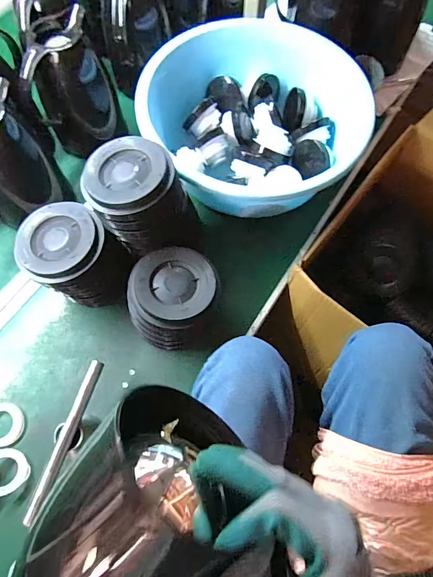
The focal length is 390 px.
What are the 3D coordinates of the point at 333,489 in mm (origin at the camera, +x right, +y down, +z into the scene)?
(141, 243, 457)

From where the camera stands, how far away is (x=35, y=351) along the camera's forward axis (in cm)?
59.4

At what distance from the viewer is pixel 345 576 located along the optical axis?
0.222m

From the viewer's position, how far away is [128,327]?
2.023 ft

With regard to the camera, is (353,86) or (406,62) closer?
(353,86)

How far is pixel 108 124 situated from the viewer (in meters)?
0.715

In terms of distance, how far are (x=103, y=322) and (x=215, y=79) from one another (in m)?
0.504

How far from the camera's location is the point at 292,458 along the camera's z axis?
2.296 ft

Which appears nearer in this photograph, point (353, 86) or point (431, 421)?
point (431, 421)

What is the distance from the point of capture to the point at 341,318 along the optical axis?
1.914 feet

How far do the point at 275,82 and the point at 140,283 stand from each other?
509 millimetres

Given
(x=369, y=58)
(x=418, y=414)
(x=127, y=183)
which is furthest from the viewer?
(x=369, y=58)

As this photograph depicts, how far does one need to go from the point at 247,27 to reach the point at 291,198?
35.2cm

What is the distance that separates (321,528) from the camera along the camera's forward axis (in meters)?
0.230

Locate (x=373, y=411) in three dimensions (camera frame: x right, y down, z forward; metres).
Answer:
(0.185, 0.145, 0.447)

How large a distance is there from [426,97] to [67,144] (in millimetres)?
1354

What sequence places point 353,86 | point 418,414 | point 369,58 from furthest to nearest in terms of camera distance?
point 369,58 > point 353,86 > point 418,414

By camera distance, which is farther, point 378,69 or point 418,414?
point 378,69

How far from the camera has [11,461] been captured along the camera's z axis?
1.739ft

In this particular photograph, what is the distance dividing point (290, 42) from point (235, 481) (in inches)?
29.78

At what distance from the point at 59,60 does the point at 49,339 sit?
428 mm

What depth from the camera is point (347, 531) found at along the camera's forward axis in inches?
9.12

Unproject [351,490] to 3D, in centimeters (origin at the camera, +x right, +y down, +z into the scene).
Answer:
(15.3, 23.1, 43.1)
